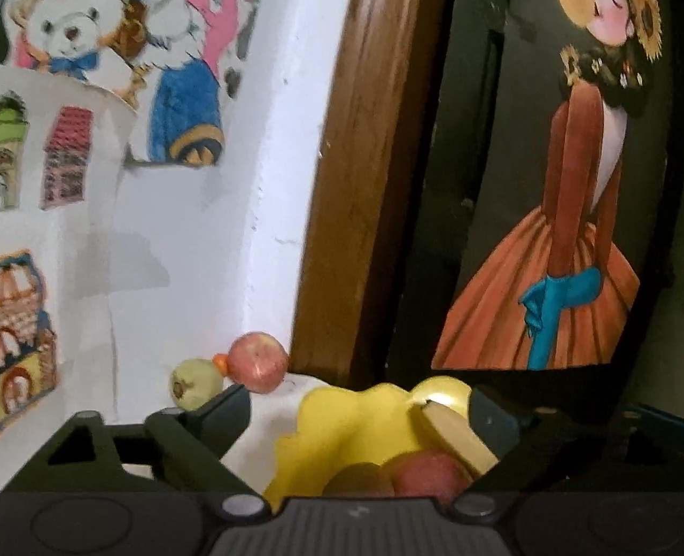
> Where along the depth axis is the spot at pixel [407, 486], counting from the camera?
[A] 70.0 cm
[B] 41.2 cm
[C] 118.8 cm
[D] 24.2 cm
D
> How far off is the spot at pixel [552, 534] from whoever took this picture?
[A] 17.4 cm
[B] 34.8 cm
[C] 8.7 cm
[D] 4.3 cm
D
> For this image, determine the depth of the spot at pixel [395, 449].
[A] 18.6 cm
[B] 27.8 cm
B
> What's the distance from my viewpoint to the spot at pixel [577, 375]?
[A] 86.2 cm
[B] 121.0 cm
A
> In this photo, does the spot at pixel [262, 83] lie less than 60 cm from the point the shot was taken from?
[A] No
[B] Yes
B
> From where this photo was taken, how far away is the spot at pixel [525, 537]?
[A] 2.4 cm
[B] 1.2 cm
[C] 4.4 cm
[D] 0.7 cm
C
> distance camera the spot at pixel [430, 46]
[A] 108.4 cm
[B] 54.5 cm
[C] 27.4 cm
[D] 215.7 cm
B
